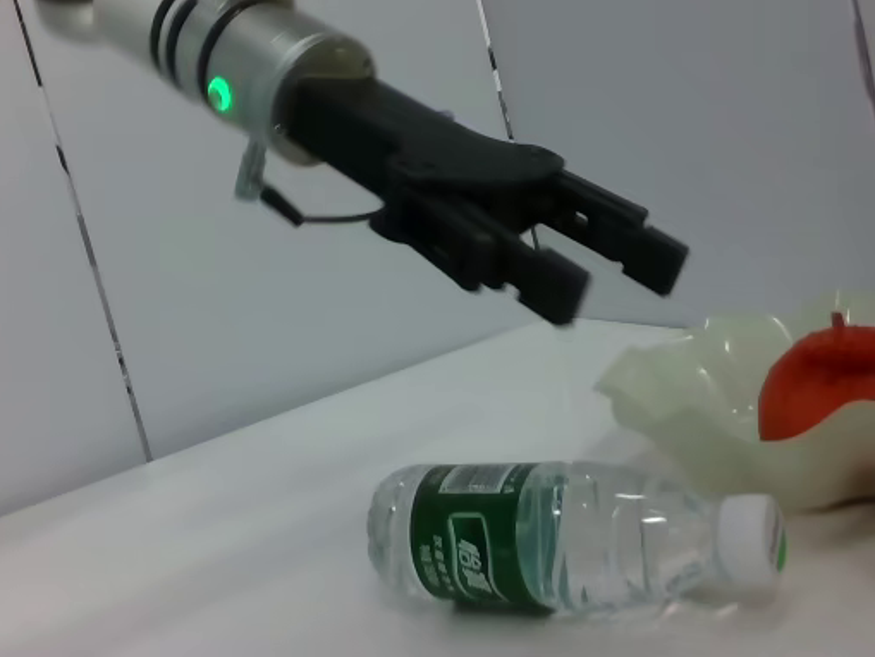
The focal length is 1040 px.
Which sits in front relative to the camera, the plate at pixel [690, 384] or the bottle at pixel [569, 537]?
The bottle
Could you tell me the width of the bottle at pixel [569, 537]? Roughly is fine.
62 millimetres
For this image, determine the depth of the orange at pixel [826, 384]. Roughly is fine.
488 millimetres
